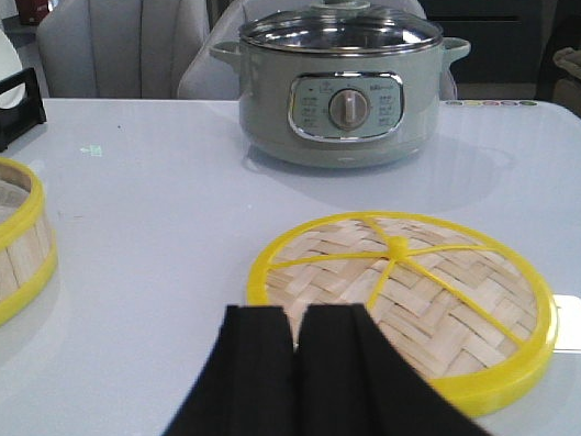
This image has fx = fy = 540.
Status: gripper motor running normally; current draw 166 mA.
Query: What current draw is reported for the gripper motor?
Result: The reported current draw is 166 mA.
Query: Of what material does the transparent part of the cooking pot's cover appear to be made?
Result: It appears to be glass.
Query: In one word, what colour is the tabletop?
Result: White
Query: Does the woven lid located at (409, 291) or the spot at pixel (391, 78) sit farther from the camera? Tell me briefly.
Result: The farther one is the spot at pixel (391, 78).
Query: How far from the camera would you say the spot at pixel (535, 377) is? Tell me briefly.
Result: About 12.9 in from the camera.
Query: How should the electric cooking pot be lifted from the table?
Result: It should be lifted by both side handles, once it is unplugged and cool.
